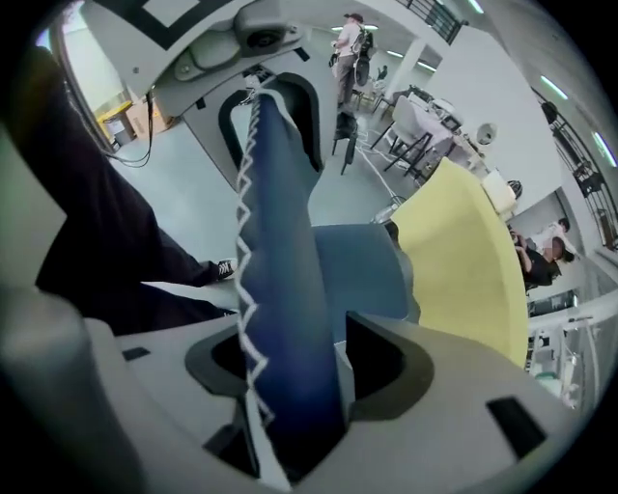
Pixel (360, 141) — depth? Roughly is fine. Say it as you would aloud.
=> One thousand seven hundred sixty-one millimetres
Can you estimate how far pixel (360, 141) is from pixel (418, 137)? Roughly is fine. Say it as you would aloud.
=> Eight hundred forty-eight millimetres
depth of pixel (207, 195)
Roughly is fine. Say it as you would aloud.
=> One thousand fifty-four millimetres
